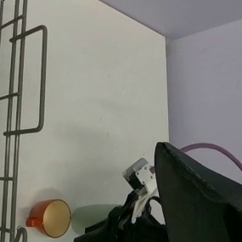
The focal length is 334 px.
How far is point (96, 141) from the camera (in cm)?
74.9
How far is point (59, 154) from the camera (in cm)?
66.7
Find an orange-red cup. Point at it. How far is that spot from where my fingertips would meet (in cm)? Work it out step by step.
Where the fingertips would meet: pixel (73, 147), depth ≈ 14.9 cm
Orange-red cup: pixel (49, 217), depth ≈ 56.5 cm
Forward = object depth − fingertip depth = 56.5 − 14.9 = 41.6 cm
Right of the fingertips ≈ -5.6 cm
Down from the fingertips ≈ 17.0 cm
Total distance = √(forward² + right² + down²) = √(41.6² + (-5.6)² + 17.0²) = 45.3 cm
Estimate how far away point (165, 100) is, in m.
0.981
